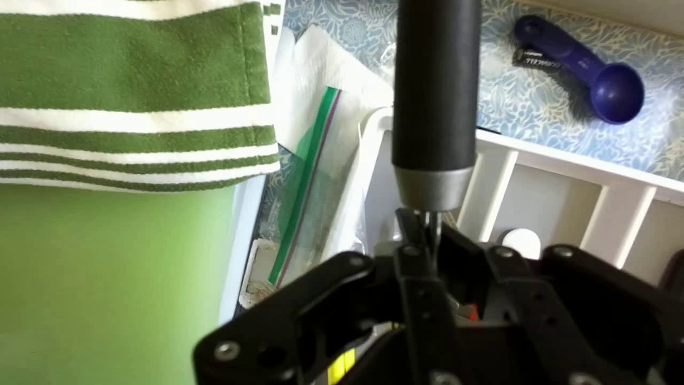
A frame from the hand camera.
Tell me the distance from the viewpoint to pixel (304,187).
Approx. 313 mm.
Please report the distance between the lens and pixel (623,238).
Approx. 306 mm.
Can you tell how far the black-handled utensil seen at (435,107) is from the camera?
Approx. 132 mm.
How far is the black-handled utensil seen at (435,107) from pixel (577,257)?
Approx. 65 mm.
